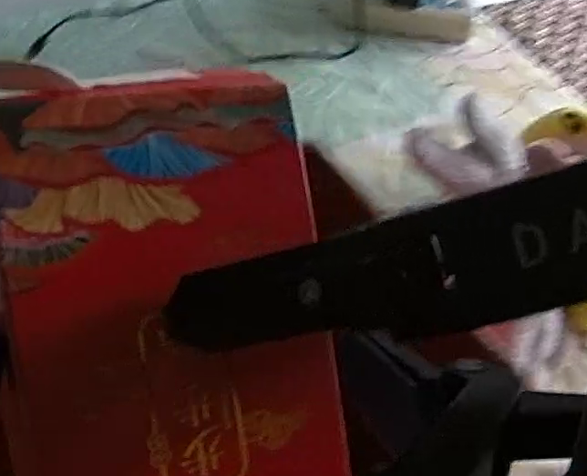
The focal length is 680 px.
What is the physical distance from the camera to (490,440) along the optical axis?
8.5cm

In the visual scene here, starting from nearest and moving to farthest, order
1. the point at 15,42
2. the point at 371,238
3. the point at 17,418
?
1. the point at 371,238
2. the point at 17,418
3. the point at 15,42

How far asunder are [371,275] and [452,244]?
0.67 inches

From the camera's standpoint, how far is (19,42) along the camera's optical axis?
579 mm

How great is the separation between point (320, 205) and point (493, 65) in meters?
0.436

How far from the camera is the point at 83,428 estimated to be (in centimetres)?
13.1

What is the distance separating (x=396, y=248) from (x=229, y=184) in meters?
0.056

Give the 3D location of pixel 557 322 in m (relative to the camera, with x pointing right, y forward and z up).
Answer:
(0.159, 0.385, -0.053)

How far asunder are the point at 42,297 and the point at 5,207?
0.020m

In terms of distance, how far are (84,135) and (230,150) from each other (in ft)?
0.109

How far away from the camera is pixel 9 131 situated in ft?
0.428

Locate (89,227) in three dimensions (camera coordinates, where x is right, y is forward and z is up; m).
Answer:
(-0.042, 0.135, 0.002)

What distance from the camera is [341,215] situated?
0.346m

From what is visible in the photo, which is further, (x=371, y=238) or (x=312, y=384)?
(x=312, y=384)

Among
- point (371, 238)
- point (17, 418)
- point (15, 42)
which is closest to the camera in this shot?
point (371, 238)

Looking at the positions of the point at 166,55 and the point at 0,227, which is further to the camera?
the point at 166,55

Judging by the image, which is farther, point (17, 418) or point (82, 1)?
point (82, 1)

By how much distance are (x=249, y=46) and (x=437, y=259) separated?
1.868 ft

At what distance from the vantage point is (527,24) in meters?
1.078

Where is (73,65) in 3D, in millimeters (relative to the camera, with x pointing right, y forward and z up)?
(-194, 569, 153)

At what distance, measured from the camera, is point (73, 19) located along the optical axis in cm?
61.7

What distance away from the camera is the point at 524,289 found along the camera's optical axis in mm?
92

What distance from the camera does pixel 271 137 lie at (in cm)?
15.6
